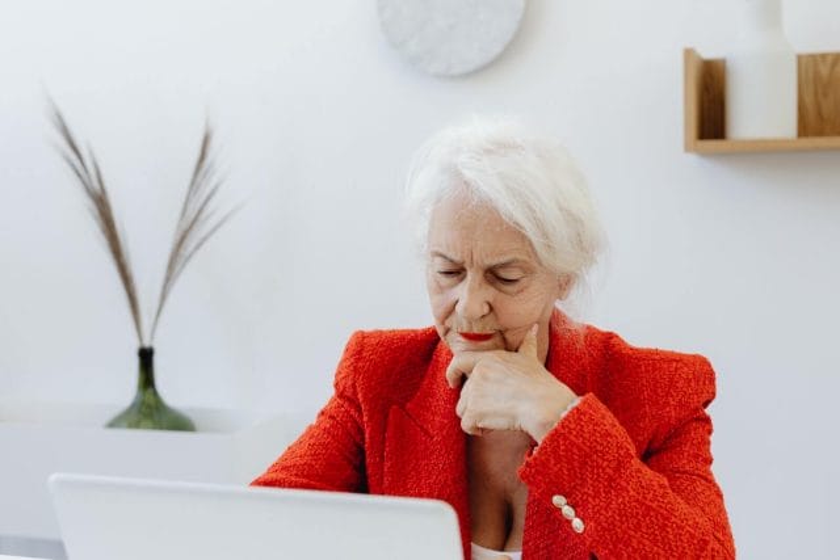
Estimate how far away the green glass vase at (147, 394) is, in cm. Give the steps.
Edge pixels: (105, 425), (195, 425)
Actual size ≈ 20.0 cm
Size in the image = 195 - 105 = 90 px
Focal length ≈ 1190 px
Depth = focal length * actual size / size in the image = 1190 * 20.0 / 90 = 264.4 cm
